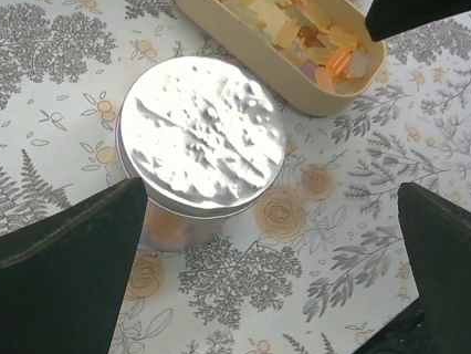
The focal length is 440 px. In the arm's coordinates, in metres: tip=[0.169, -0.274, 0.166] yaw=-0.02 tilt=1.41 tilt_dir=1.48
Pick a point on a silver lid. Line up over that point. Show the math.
Silver lid: pixel (200, 133)
Spot straight below the gripper: (175, 280)
Gap right in the image ≈ -0.015 m (measured parallel to the ground, though from here the point appears right of the landing spot)
Gap up in the image ≈ 0.049 m
Image right, in the arm's axes = (cos(yaw), sin(yaw)) = (cos(-0.02), sin(-0.02)) = (1.000, -0.020)
Image up, in the arm's axes = (-sin(yaw), cos(yaw)) = (0.020, 1.000)
Move = gap right × image right + gap up × image up = -0.015 × (1.000, -0.020) + 0.049 × (0.020, 1.000) = (-0.014, 0.049) m
New position = tip + move = (0.169, -0.274) + (-0.014, 0.049) = (0.155, -0.225) m
Distance to move = √((-0.014)² + 0.049²) = 0.051 m
Lined up to begin with (within 0.02 m)? 0.051 ≥ 0.02, so no
